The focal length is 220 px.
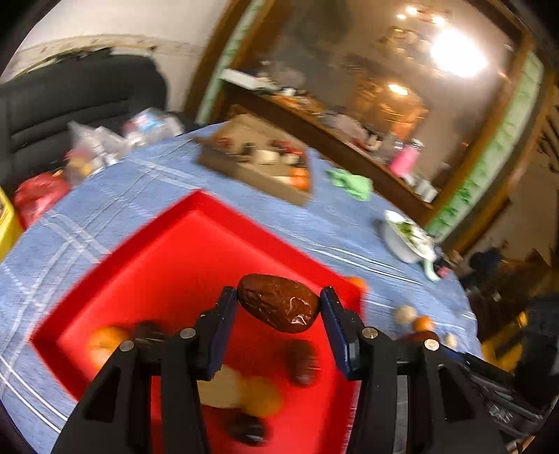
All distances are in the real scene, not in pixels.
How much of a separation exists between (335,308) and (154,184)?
0.26 meters

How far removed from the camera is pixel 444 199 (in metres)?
0.74

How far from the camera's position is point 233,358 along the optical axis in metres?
0.15

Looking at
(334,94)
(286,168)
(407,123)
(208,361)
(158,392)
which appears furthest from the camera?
(334,94)

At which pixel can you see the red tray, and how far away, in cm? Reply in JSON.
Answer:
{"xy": [196, 224], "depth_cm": 23.5}

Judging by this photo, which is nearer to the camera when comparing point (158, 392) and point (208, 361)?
point (208, 361)

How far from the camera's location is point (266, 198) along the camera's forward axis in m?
0.34

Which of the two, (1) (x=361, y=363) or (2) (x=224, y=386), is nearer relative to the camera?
(1) (x=361, y=363)

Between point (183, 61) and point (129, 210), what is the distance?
143.1 centimetres

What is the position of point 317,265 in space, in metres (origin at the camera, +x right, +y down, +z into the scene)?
(0.043, 0.034, 0.240)

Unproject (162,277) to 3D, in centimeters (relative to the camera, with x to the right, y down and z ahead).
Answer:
(-10.6, 3.8, 17.3)

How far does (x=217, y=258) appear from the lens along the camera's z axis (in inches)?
8.60

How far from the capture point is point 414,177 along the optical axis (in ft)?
2.75

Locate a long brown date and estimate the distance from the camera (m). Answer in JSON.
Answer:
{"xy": [278, 303], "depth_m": 0.108}

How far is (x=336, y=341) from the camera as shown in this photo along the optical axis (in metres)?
0.08

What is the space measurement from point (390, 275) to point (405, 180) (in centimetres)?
67.3

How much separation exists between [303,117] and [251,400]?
934 mm

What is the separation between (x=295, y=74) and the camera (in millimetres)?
881

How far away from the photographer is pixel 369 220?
49.4cm
